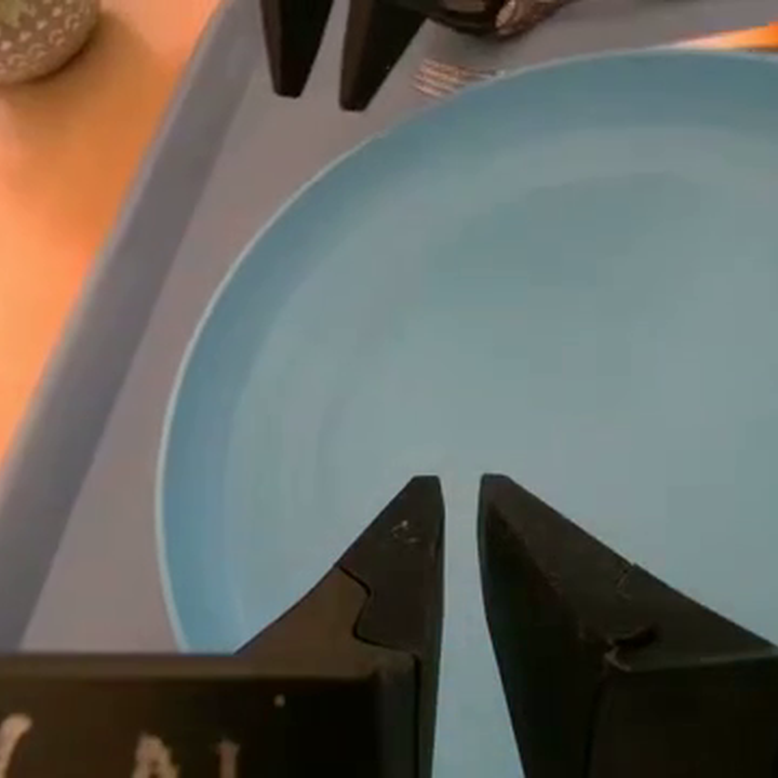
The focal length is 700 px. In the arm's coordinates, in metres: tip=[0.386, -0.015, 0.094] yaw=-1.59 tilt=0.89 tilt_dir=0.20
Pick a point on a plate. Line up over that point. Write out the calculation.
Plate: at (675, 288)
Going straight down, the gripper lands at: (522, 633)
Gap right in the image: about 0.057 m
Gap up in the image: about 0.100 m
Image right, in the arm's axes = (cos(yaw), sin(yaw)) = (cos(-1.59), sin(-1.59)) = (-0.019, -1.000)
Image up, in the arm's axes = (-sin(yaw), cos(yaw)) = (1.000, -0.019)
Move = gap right * image right + gap up * image up = 0.057 * (-0.019, -1.000) + 0.100 * (1.000, -0.019) = (0.099, -0.059) m
Goal = tip + move = (0.386, -0.015) + (0.099, -0.059) = (0.485, -0.074) m
Distance to move = sqrt(0.099^2 + (-0.059)^2) = 0.115 m
Lined up before the move (within 0.02 m)? 0.115 >= 0.02, so no
